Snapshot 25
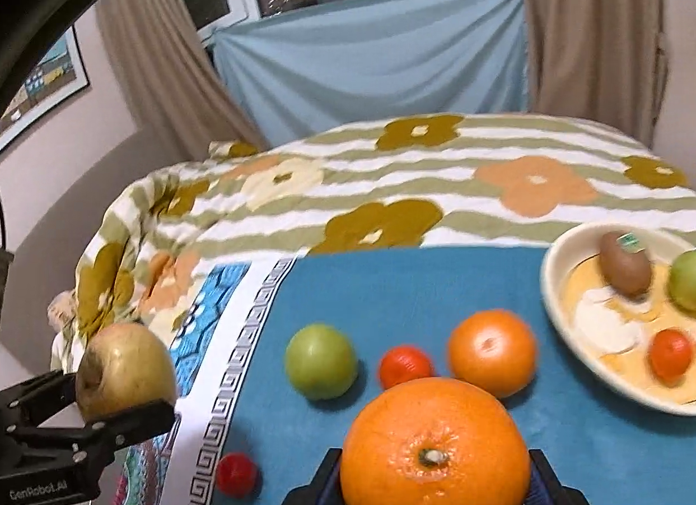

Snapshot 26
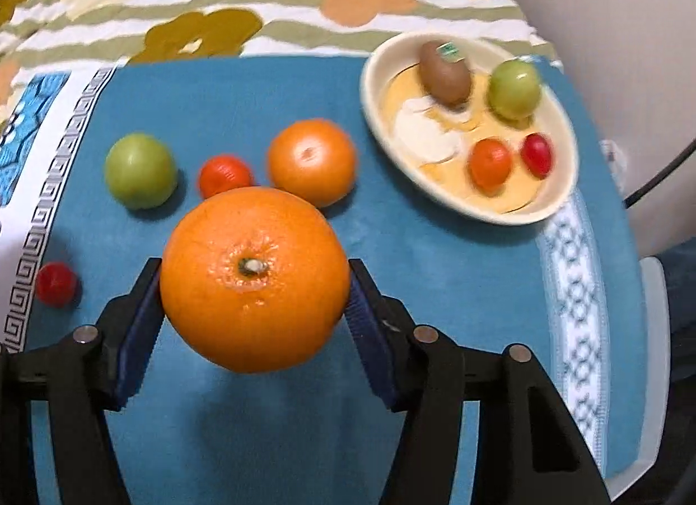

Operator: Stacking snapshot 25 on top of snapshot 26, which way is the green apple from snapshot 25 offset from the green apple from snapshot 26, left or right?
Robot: right
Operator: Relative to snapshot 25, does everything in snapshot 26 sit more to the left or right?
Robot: left
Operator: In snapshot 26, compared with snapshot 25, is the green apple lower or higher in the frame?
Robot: higher
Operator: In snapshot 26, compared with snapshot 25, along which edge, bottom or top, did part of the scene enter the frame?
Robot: bottom
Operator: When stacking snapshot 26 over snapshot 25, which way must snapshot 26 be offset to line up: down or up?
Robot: down
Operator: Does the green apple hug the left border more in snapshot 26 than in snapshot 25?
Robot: yes
